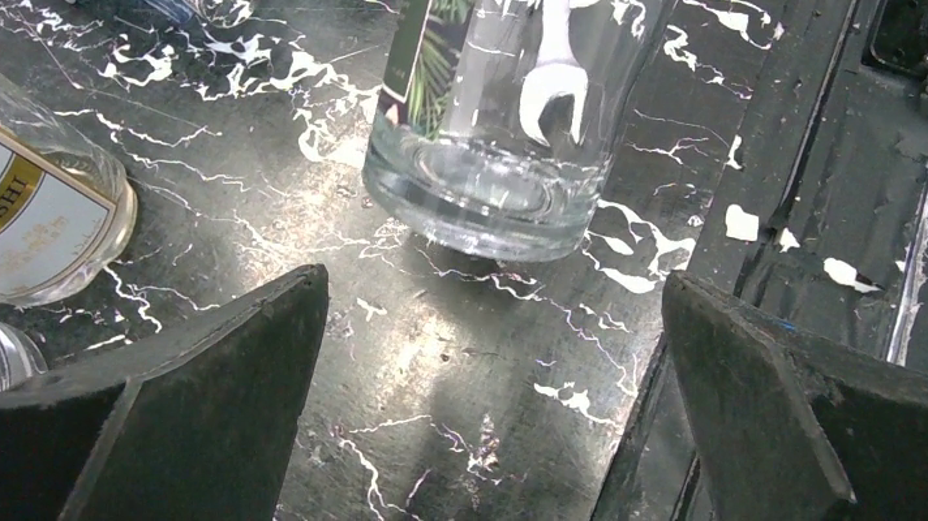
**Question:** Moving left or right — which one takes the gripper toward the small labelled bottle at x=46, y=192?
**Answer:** left

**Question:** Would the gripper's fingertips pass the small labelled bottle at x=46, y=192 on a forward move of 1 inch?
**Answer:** no

